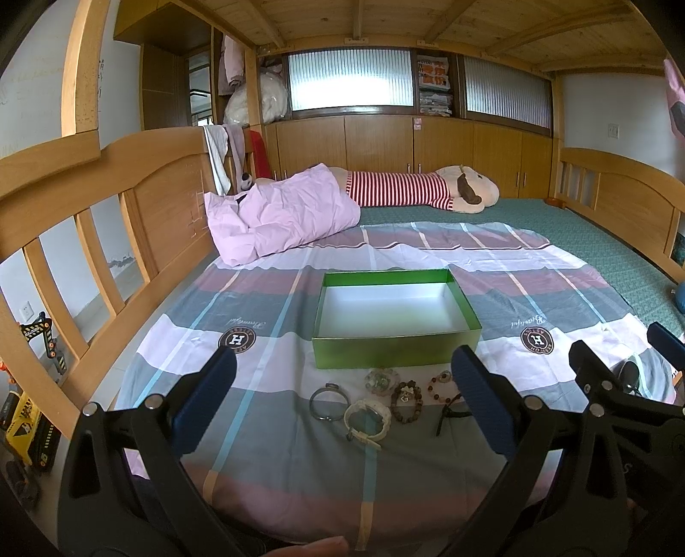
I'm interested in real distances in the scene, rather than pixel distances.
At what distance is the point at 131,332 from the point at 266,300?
0.348m

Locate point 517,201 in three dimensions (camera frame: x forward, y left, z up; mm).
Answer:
(1326, -1079, 432)

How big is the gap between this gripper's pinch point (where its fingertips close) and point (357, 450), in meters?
0.258

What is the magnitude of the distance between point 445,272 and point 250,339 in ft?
1.430

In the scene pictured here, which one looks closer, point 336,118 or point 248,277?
point 248,277

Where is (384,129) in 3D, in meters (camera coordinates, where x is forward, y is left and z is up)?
(1.296, -0.232, 0.785)

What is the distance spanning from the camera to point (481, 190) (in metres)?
1.138

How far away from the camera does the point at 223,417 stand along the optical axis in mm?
330

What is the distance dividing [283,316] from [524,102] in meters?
1.896

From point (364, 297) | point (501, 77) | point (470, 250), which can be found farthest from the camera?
point (501, 77)

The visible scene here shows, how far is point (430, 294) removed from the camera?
0.572 m

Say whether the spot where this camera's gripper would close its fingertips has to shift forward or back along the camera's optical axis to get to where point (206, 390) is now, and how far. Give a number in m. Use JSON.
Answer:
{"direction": "back", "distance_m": 0.052}

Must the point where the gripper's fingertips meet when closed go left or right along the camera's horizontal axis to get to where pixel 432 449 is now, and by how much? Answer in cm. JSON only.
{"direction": "right", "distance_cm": 12.0}

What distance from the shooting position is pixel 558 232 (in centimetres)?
91.2

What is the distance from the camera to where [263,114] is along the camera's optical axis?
122.2 cm

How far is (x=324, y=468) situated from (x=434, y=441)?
0.152 metres

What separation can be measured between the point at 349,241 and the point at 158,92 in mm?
2341

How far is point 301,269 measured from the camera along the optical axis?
29.11 inches

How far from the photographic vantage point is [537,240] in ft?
2.641

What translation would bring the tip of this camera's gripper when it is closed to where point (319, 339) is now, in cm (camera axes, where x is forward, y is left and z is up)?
(26.0, 3.6, -6.8)

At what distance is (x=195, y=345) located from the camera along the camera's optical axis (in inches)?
18.52

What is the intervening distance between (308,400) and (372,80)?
1557 mm

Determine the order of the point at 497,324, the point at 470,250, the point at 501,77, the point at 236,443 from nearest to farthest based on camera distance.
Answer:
1. the point at 236,443
2. the point at 497,324
3. the point at 470,250
4. the point at 501,77

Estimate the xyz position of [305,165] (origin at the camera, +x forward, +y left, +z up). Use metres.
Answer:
(1.402, 0.211, 0.601)

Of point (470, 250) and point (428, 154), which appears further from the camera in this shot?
point (428, 154)

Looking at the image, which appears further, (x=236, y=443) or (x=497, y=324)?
(x=497, y=324)

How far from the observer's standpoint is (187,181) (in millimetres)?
682
